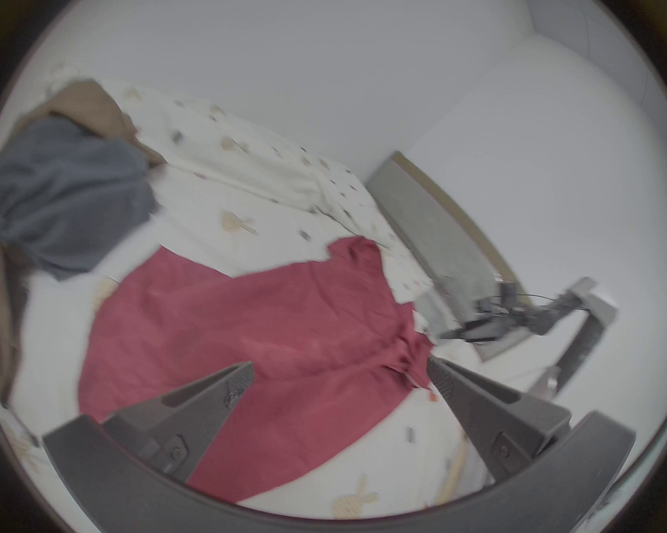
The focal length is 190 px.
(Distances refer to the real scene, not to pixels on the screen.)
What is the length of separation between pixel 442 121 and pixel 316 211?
1387 mm

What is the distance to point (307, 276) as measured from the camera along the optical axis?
0.33 m

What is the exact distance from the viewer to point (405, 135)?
113.9 cm

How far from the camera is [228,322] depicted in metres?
0.21

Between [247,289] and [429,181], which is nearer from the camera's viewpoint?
[247,289]

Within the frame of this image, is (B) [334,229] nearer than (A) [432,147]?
Yes

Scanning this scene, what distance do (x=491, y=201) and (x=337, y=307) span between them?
47.23 inches

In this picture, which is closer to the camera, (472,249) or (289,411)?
(289,411)

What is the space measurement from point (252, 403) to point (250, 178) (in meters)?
0.50

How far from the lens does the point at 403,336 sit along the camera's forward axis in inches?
15.37

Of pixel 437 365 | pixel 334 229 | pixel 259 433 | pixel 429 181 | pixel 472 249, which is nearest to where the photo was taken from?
pixel 437 365

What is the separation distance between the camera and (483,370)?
2.335 feet

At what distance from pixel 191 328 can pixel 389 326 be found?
0.41 m

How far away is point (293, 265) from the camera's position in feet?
1.08

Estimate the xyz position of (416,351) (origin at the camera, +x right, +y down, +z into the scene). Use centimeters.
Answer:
(19.0, 19.4, 37.4)

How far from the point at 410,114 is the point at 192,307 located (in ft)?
5.03

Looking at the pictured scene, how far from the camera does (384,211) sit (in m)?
1.28

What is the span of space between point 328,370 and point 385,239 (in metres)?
0.64

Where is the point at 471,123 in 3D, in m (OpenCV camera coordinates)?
(0.996, -1.046, 0.927)

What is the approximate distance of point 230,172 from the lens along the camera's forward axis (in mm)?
414

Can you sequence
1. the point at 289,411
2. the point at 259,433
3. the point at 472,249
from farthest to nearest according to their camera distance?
1. the point at 472,249
2. the point at 289,411
3. the point at 259,433

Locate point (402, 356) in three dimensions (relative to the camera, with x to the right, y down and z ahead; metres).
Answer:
(0.137, 0.180, 0.332)

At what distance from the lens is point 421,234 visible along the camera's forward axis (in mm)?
1094
